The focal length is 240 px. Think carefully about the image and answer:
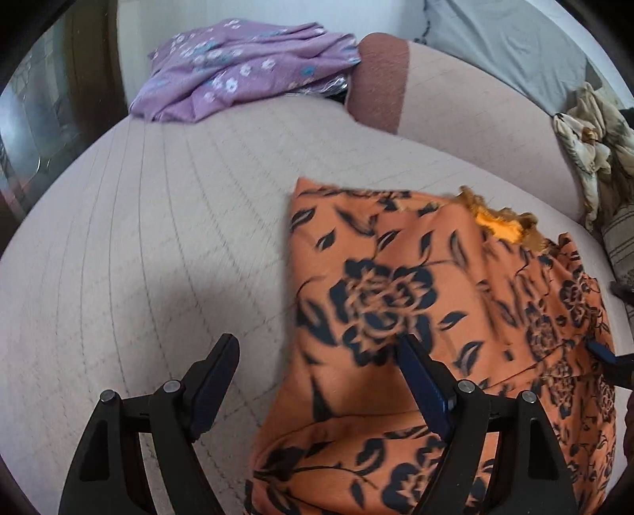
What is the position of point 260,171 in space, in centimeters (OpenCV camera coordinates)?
(-5.8, -10.7, 24.1)

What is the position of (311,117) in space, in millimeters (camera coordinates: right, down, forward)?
(-7, -245, 333)

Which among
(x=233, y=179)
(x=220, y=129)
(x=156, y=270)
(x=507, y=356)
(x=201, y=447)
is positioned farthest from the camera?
(x=220, y=129)

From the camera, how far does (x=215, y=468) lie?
93mm

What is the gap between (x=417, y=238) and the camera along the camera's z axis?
0.17 m

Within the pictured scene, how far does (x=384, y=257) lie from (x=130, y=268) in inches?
7.79

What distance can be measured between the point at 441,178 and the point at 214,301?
12.56 inches

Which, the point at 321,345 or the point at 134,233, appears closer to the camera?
the point at 321,345

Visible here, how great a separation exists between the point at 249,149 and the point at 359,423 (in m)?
0.30

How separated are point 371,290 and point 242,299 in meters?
0.08

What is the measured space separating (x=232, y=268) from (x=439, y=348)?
0.482 feet

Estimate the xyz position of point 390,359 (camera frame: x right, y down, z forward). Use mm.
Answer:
(39, 47, 119)

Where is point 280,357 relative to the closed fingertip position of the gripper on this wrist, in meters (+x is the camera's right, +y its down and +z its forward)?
(-0.020, 0.016, 0.006)

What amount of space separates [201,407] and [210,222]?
163mm

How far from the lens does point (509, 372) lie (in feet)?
0.39

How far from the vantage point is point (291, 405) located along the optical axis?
106mm

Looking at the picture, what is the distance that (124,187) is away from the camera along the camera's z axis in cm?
21.3

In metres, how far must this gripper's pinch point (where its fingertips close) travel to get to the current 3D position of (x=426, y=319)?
0.07

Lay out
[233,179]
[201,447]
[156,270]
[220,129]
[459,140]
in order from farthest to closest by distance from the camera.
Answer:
[459,140] → [220,129] → [233,179] → [156,270] → [201,447]

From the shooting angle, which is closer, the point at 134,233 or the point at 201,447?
the point at 201,447

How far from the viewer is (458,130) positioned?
1.099 ft

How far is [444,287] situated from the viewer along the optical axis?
146 mm

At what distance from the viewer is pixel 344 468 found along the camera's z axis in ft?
0.29

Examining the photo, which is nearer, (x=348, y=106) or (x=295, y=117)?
(x=295, y=117)

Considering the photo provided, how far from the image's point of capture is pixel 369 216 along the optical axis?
7.47 inches

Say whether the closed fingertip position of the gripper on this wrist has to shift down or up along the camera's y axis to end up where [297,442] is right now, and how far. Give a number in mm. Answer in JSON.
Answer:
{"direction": "down", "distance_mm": 46}

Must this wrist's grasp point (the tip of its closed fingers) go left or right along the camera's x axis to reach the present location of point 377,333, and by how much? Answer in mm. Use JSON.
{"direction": "right", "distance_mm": 34}
